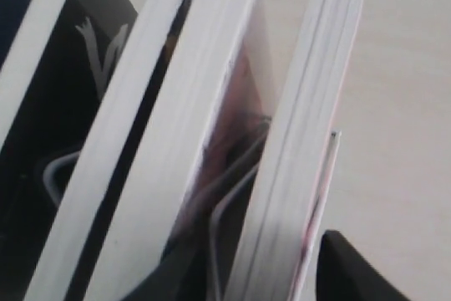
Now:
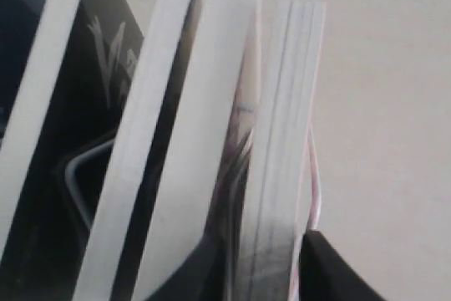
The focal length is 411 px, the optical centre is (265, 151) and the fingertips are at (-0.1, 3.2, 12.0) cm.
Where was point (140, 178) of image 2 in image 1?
[109, 179]
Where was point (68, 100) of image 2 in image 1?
[47, 104]
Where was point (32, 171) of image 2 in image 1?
[1, 170]
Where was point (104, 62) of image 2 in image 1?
[98, 66]
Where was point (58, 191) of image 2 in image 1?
[34, 194]
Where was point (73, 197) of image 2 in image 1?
[53, 200]
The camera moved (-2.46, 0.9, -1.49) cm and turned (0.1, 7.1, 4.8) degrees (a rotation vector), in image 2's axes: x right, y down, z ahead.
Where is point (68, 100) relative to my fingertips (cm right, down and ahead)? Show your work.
Match in image 1: (47, 104)
Lens distortion: small
With the camera's turn undone = (47, 104) rotated by (-0.1, -7.1, -4.8) degrees = (-27, 123)
Disparity in x = -27 - 68 = -95 px
Pixels from centre = -27 - 265 = -292 px
Depth = (focal length * move right - pixels from centre * move ahead) / disparity = (411 * (-2.46) - (-292) * (-1.49)) / (-95) = (-1011.06 - 435.08) / (-95) = -1446.14 / (-95) = 15.2 cm
Right of the camera = (x - centre x) * depth / focal length = (68 - 265) * 15.2 / 411 = -7.3 cm
Down from the camera = (y - centre y) * depth / focal length = (100 - 151) * 15.2 / 411 = -1.9 cm
From the fingertips = (right, down, depth) - fingertips = (-7.3, -1.9, 15.2) - (-0.1, 3.2, 12.0) = (-7.2, -5.1, 3.2) cm
Would closing now pinch that exact spot? no
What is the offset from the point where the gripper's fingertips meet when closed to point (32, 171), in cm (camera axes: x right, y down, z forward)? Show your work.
Match in image 1: (1, 170)
Lens distortion: small
With the camera's turn undone = (1, 170) rotated by (-0.1, -7.1, -4.8) degrees = (-75, 199)
Disparity in x = -75 - 32 = -107 px
Pixels from centre = -75 - 265 = -340 px
Depth = (focal length * move right - pixels from centre * move ahead) / disparity = (411 * (-2.46) - (-340) * (-1.49)) / (-107) = (-1011.06 - 506.6) / (-107) = -1517.66 / (-107) = 14.2 cm
Right of the camera = (x - centre x) * depth / focal length = (32 - 265) * 14.2 / 411 = -8.1 cm
Down from the camera = (y - centre y) * depth / focal length = (171 - 151) * 14.2 / 411 = 0.7 cm
From the fingertips = (right, down, depth) - fingertips = (-8.1, 0.7, 14.2) - (-0.1, 3.2, 12.0) = (-8.0, -2.5, 2.2) cm
Would closing now pinch that exact spot? no
